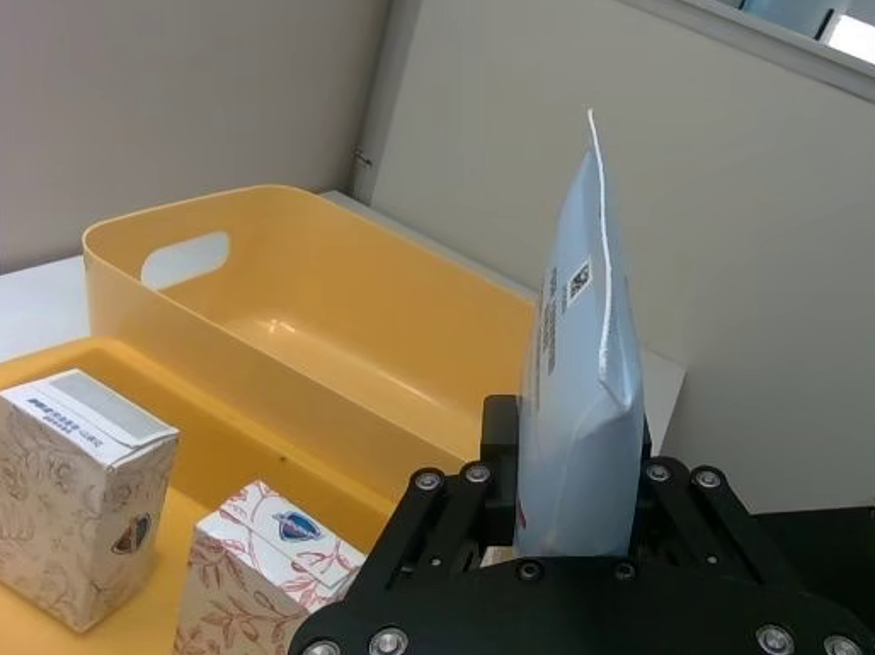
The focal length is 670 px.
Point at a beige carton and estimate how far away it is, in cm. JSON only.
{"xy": [80, 472], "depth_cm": 26.4}
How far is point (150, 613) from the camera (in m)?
0.32
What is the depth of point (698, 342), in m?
0.74
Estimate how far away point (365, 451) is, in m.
0.34
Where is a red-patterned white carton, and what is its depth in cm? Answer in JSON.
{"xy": [259, 599], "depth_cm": 25.1}
